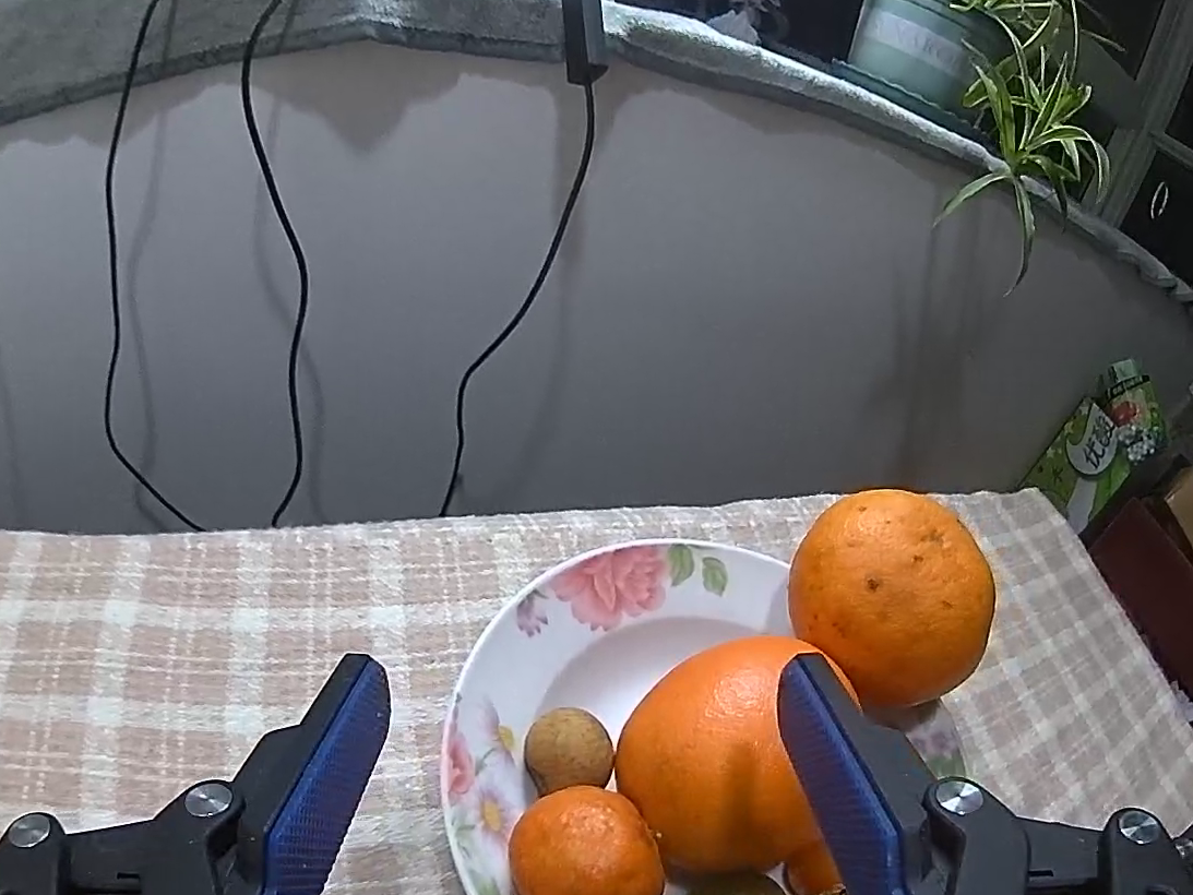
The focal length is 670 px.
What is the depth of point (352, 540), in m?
0.244
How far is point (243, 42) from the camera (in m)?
0.238
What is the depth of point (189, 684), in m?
0.182
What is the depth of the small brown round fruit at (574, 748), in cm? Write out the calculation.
Physical size ≈ 2.4 cm
Edge pixels: (524, 756), (612, 743)
Apparent size = √((612 − 524)² + (756 − 743)²) = 89 px
Depth = focal length × physical size ÷ apparent size = 670 × 2.4 ÷ 89 = 18.1 cm
